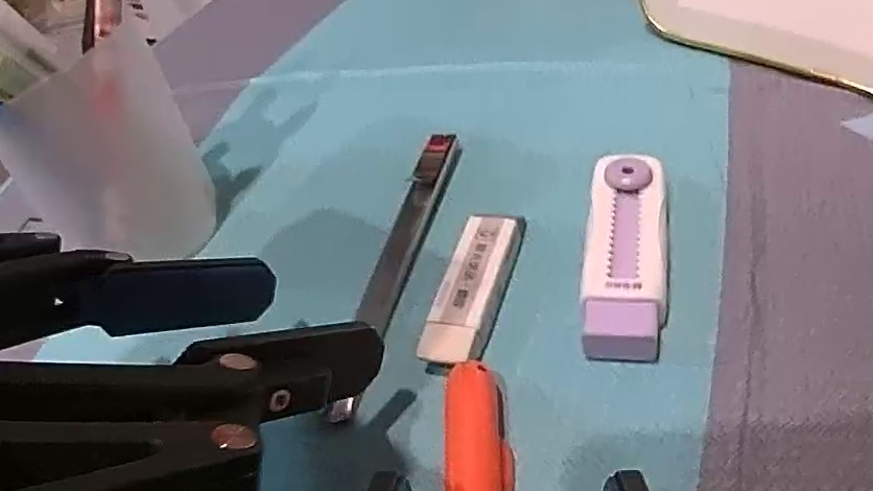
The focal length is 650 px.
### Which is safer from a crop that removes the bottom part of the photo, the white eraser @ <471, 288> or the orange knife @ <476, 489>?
the white eraser

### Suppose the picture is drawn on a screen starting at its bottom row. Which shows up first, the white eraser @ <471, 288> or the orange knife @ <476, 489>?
the orange knife

